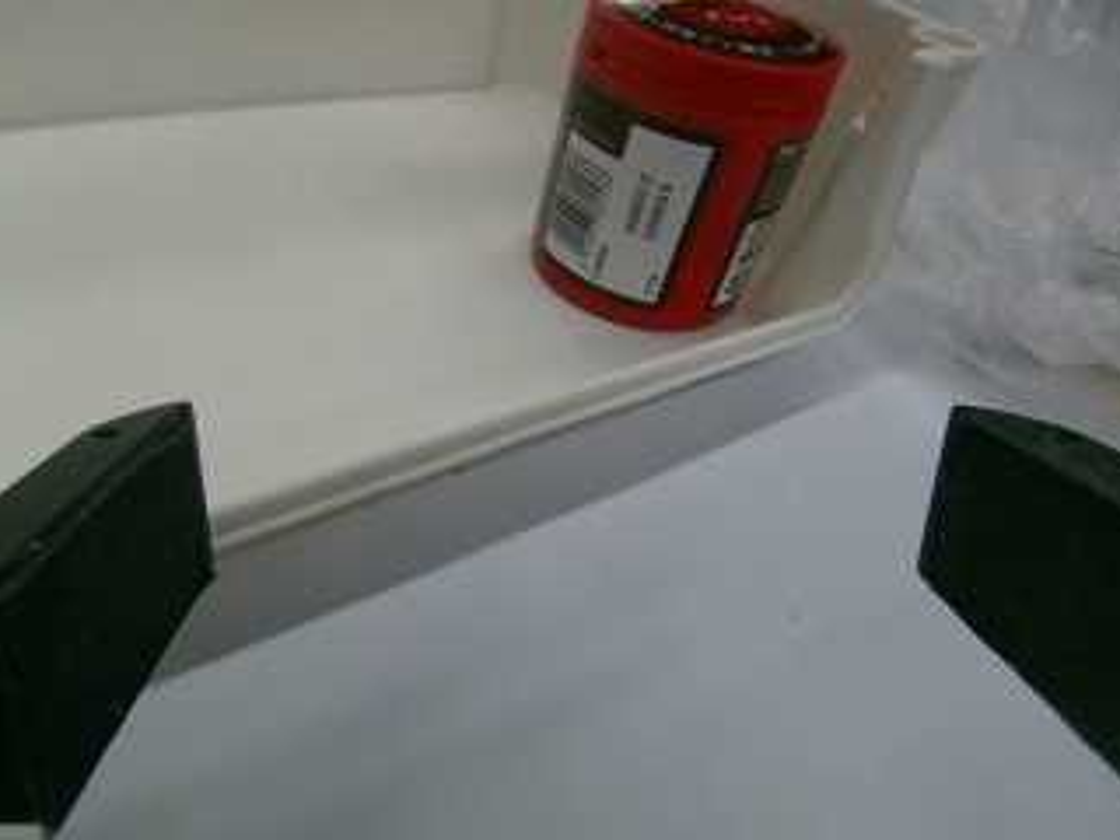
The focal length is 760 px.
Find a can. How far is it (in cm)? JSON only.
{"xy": [705, 75], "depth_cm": 16.9}
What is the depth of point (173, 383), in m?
0.17
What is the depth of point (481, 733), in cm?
13.0
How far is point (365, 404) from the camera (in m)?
0.18
